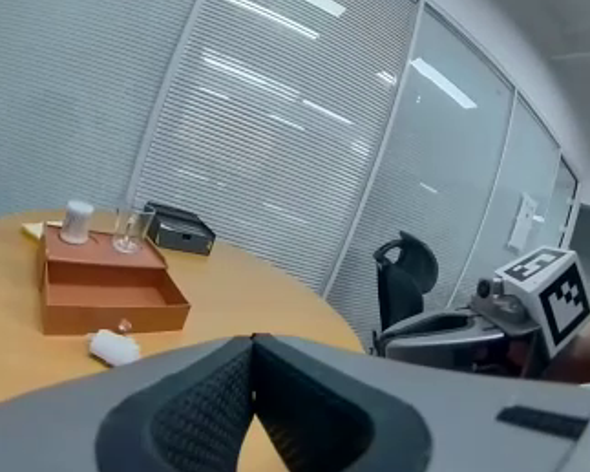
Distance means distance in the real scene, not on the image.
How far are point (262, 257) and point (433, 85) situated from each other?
1388mm

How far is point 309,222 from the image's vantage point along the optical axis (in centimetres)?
138.9

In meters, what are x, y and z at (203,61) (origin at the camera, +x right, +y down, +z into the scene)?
(-0.381, -0.758, 0.996)

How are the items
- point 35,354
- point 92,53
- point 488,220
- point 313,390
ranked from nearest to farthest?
point 313,390 → point 35,354 → point 92,53 → point 488,220

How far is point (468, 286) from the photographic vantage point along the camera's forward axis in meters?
2.002

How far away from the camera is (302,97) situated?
1.194 m

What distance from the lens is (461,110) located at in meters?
1.537

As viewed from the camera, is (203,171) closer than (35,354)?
No

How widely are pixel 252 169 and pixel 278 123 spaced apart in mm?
246

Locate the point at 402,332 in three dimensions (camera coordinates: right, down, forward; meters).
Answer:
(0.103, 0.092, 0.260)

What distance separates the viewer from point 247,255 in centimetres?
113.2

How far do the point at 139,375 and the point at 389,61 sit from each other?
5.421ft

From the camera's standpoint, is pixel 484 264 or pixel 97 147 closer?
pixel 97 147

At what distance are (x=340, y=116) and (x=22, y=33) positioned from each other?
158.4 centimetres

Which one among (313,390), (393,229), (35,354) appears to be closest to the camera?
(313,390)

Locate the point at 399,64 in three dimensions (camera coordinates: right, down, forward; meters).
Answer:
(0.602, -0.906, 1.310)

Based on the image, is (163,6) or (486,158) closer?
(163,6)

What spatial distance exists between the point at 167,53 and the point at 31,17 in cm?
69.7

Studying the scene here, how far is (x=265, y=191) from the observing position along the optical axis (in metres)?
1.270

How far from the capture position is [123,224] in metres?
0.494

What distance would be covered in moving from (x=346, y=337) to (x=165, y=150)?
39.34 inches

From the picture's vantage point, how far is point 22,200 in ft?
2.870

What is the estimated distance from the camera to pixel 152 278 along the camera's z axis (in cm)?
53.3
